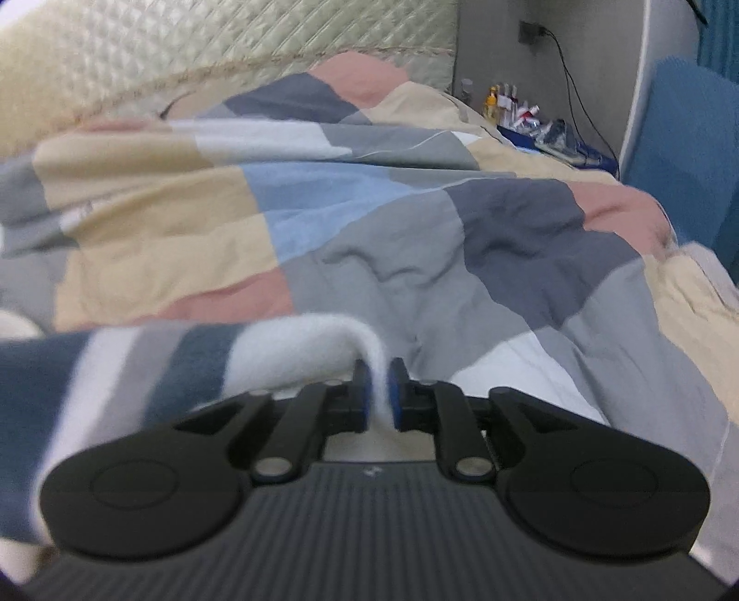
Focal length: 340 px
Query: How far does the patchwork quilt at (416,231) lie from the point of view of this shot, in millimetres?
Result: approximately 301 mm
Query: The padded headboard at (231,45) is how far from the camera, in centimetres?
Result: approximately 61.7 cm
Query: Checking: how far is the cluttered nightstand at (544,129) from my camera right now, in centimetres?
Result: approximately 94.1 cm
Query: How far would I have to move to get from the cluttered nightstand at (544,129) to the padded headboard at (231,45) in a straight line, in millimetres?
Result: approximately 953 mm
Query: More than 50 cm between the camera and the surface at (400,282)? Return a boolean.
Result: false
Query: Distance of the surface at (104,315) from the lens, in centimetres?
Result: approximately 23.9 cm
